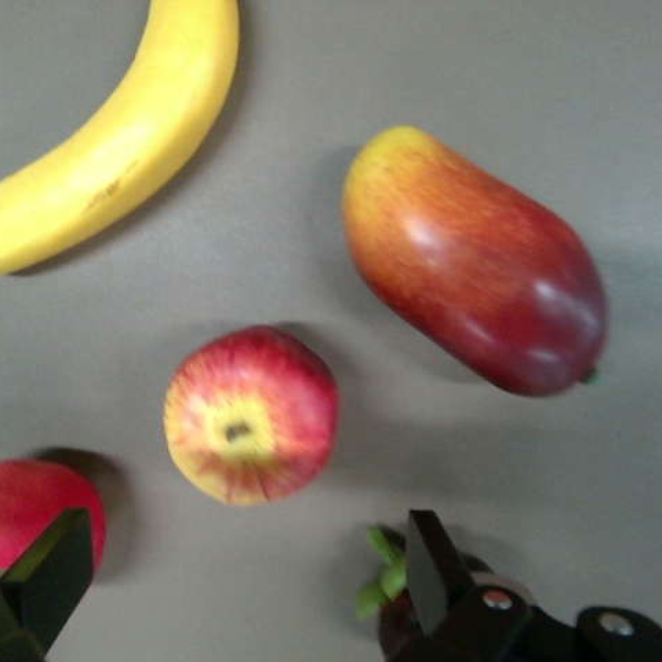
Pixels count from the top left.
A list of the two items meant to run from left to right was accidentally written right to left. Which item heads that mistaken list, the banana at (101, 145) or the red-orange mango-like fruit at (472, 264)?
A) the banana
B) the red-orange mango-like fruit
B
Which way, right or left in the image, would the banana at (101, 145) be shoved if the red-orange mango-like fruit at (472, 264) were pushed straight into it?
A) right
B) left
B
